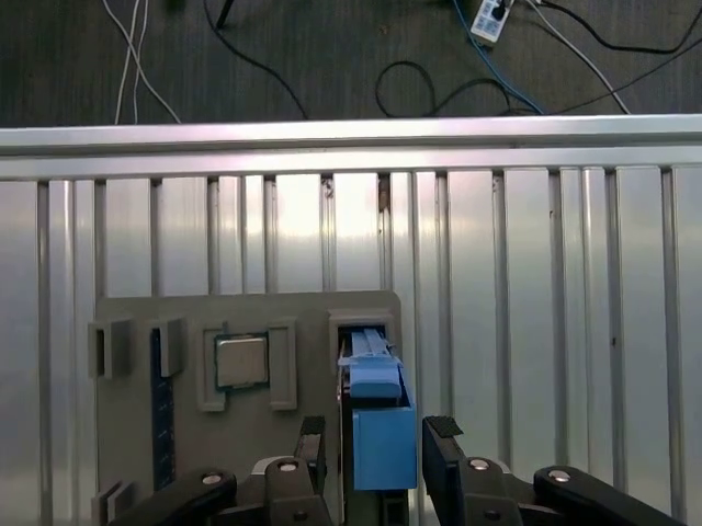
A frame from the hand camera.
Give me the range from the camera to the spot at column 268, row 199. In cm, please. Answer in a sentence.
From the lens, the spot at column 268, row 199 is about 30.8cm away.

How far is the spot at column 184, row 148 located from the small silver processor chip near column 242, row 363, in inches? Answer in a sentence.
As the crow flies, the spot at column 184, row 148 to the small silver processor chip near column 242, row 363 is 6.1in.

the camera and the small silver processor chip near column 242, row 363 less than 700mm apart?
yes

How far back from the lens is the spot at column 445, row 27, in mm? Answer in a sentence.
The z-distance from the camera to the spot at column 445, row 27 is 1156mm.

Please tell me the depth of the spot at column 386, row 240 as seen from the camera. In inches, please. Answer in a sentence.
The distance between the lens and the spot at column 386, row 240 is 12.2in.

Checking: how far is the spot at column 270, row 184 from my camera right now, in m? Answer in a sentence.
The z-distance from the camera to the spot at column 270, row 184 is 0.309m.

